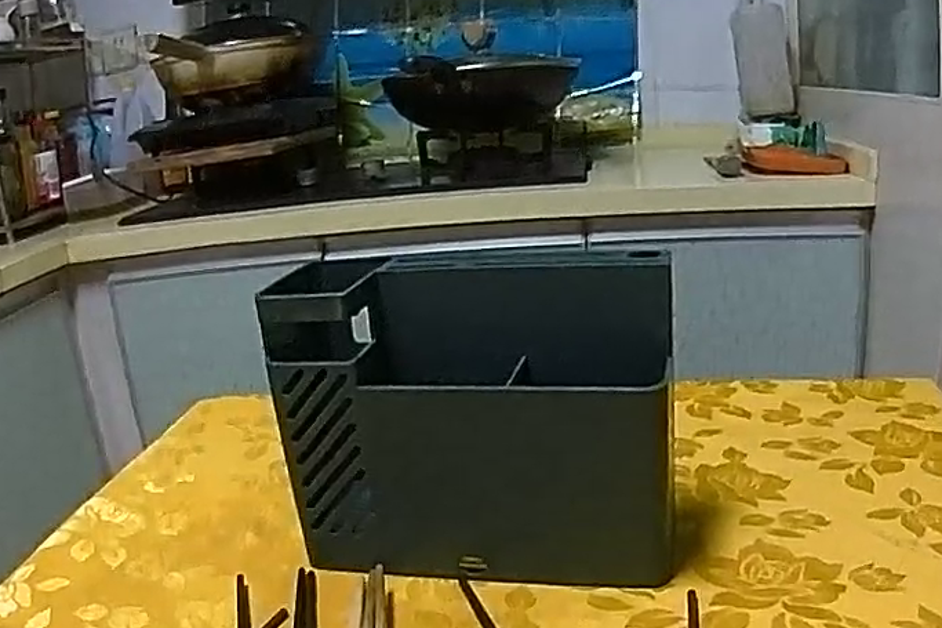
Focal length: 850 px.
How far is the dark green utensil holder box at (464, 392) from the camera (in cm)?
45.4
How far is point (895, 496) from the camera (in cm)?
51.2
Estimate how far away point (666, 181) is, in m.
1.128
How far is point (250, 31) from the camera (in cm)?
121.3
